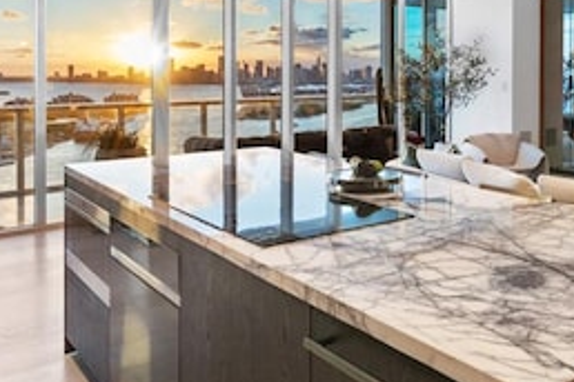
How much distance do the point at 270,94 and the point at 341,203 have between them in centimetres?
591

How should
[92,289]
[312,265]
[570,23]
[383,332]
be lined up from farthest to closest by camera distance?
[570,23]
[92,289]
[312,265]
[383,332]

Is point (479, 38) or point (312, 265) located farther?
point (479, 38)

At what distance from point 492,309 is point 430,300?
0.35 ft

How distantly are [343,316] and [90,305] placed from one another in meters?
1.98

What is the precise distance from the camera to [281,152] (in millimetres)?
3538

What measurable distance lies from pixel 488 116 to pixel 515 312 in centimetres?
806

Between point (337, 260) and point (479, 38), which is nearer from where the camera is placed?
point (337, 260)

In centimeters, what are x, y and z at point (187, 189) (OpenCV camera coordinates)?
(-32, 0, 246)

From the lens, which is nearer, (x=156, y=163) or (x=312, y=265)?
(x=312, y=265)

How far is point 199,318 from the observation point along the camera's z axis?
5.90 feet

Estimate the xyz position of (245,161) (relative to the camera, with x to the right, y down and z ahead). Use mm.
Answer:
(-165, -137, 3262)

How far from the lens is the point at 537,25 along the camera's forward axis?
855cm

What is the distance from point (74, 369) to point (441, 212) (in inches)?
78.1

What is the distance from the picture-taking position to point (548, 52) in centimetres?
851

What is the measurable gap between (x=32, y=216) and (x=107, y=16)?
6.55 feet

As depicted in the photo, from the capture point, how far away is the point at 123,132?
7181mm

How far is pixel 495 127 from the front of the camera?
28.3ft

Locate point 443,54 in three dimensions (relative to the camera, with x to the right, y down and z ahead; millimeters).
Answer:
(2124, -1839, 9080)

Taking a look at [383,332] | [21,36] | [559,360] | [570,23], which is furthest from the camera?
[570,23]

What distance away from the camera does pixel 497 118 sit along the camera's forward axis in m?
8.59

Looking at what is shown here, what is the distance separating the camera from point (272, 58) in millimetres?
7880

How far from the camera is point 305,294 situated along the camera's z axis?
1286 millimetres
